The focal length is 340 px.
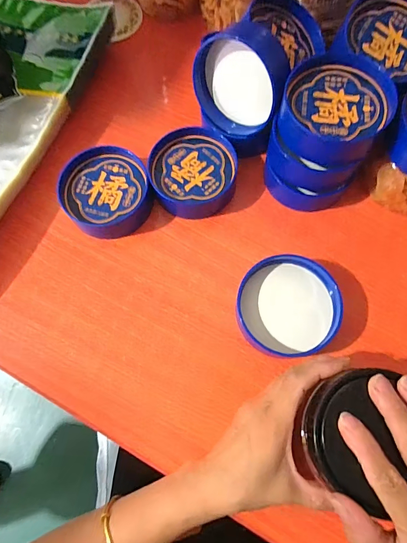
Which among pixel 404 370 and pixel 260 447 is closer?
pixel 260 447

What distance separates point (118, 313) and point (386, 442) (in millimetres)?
249

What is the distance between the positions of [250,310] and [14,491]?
109.7 cm

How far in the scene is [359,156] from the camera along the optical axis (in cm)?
31.0

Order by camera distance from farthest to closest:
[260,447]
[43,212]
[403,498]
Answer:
1. [43,212]
2. [260,447]
3. [403,498]

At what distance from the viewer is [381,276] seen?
0.349 meters

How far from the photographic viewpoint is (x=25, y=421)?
1039 millimetres

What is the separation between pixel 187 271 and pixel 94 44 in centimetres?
29.7

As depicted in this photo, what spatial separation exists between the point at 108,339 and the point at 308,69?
315 millimetres

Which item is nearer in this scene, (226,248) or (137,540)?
(137,540)

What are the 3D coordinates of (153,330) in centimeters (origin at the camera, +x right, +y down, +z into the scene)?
(-5.0, 5.8, 33.8)

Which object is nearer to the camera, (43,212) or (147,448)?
(147,448)

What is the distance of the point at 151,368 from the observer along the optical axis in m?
0.326

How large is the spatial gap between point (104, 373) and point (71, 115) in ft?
1.006

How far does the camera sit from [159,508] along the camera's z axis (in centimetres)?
25.4

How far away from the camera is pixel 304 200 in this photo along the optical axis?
1.195 feet

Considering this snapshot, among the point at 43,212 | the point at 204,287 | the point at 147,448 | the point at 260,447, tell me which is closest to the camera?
the point at 260,447

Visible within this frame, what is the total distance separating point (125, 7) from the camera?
46.6 cm

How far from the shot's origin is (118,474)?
1.606 ft

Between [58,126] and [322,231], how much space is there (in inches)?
12.59

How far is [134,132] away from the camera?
41.7 centimetres

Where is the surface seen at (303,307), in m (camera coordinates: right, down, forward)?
(0.095, 0.034, 0.325)

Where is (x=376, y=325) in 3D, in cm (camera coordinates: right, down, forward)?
(17.0, 5.3, 33.4)
